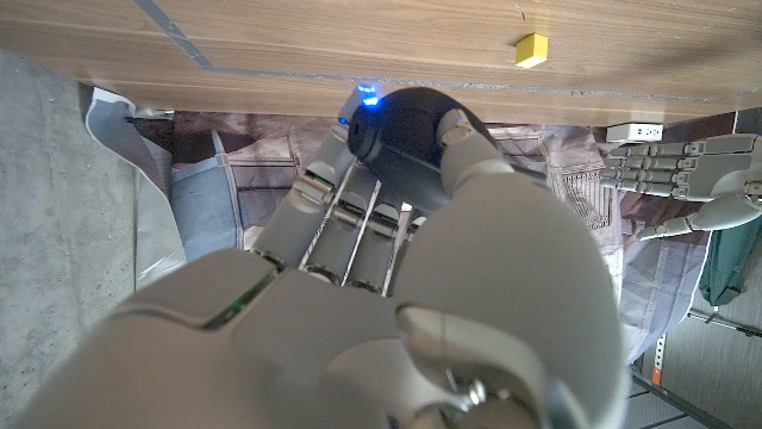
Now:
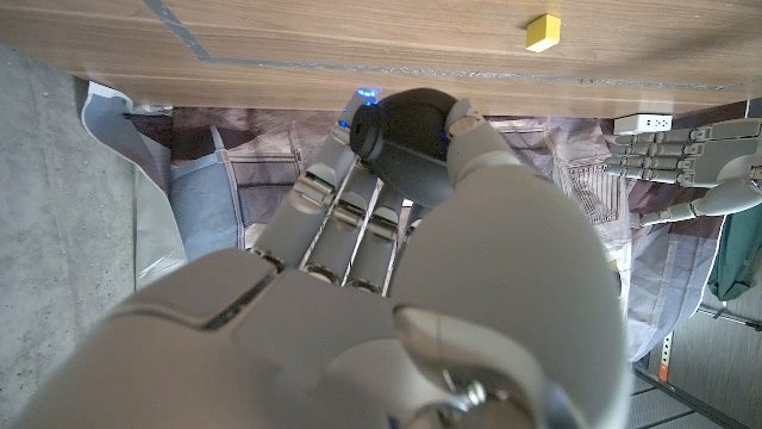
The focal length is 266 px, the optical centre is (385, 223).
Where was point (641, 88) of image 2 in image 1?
[631, 100]
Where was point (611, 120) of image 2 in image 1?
[604, 129]
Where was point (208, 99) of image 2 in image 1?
[209, 104]
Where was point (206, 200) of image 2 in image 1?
[206, 203]
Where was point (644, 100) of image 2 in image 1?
[635, 111]
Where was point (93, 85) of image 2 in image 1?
[97, 90]
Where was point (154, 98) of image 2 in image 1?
[156, 103]
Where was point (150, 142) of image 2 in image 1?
[152, 145]
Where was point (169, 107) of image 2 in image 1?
[171, 112]
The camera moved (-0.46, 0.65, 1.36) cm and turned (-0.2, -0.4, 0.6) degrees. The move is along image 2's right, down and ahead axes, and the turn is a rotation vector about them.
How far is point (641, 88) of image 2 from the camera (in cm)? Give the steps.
In image 1: (631, 100)
Lens distortion: small, but non-square pixels can throw off triangulation
Depth ≈ 56.0 cm
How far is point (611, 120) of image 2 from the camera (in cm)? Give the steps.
In image 1: (604, 129)
Lens distortion: small, but non-square pixels can throw off triangulation
Depth ≈ 84.5 cm
